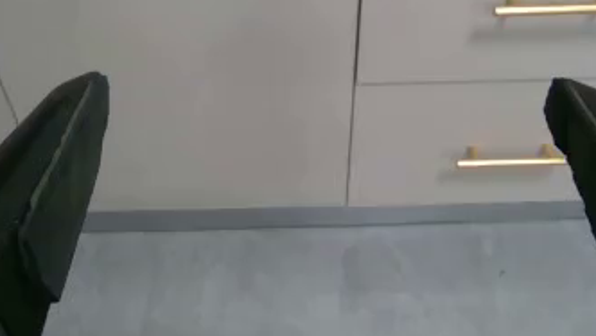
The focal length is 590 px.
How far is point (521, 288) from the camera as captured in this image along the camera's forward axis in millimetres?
835

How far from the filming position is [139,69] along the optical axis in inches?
26.85

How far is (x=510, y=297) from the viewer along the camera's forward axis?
2.715ft

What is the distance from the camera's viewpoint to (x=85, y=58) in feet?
2.176

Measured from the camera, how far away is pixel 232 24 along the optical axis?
0.647 m

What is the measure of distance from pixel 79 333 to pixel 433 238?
0.507m

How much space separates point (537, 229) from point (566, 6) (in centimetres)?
37.4

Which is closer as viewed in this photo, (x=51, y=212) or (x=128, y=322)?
(x=51, y=212)

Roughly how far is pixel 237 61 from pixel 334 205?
317 mm

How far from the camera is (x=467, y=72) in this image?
2.416ft

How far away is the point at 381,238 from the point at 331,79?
0.270 metres

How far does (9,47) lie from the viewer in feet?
2.111

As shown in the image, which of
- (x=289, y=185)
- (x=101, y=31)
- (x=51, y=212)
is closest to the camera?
(x=51, y=212)

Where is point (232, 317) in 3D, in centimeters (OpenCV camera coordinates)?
(-8.8, 19.5, 79.7)

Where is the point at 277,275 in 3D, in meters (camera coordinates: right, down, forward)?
(-0.030, 0.148, 0.834)

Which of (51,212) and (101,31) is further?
(101,31)

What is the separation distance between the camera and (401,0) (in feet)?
2.112

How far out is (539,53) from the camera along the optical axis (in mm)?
715

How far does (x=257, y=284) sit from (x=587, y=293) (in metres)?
0.453

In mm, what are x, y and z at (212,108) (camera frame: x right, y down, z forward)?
(-110, -77, 742)

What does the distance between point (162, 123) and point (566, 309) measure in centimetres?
59.8

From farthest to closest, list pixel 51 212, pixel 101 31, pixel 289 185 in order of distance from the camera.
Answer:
1. pixel 289 185
2. pixel 101 31
3. pixel 51 212
